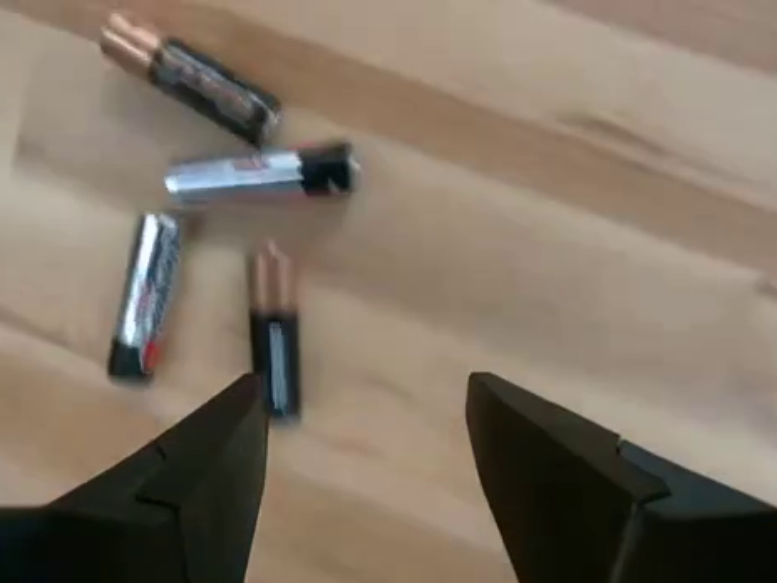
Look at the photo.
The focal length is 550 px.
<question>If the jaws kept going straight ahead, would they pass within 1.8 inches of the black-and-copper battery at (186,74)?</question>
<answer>Nope.</answer>
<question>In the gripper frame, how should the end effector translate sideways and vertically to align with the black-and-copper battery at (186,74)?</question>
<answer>Left: 1.8 inches, up: 2.4 inches.</answer>
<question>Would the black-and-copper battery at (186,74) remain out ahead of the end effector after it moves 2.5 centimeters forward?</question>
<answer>Yep.</answer>
